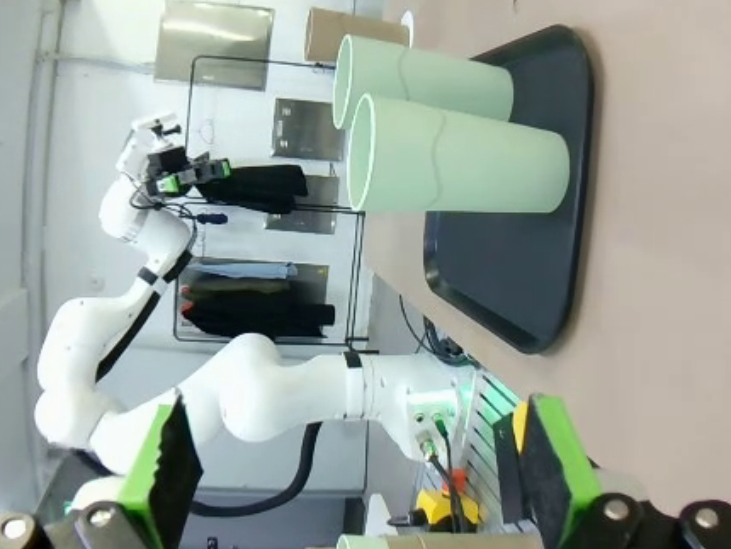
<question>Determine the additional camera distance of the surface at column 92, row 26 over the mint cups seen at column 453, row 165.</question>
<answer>11.5 feet</answer>
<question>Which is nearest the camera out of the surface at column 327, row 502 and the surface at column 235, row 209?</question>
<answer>the surface at column 235, row 209</answer>
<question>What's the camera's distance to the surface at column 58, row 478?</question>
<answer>13.4 feet</answer>
